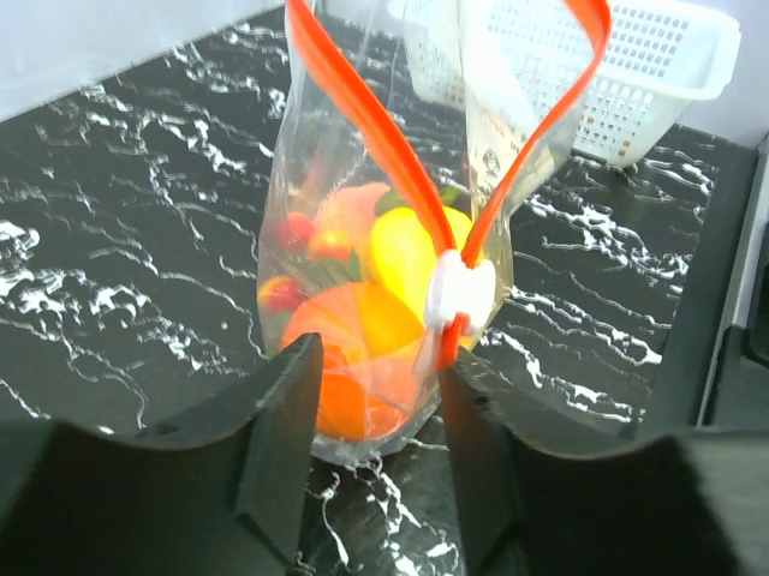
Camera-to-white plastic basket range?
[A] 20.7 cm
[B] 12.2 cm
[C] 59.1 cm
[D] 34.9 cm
[C] 59.1 cm
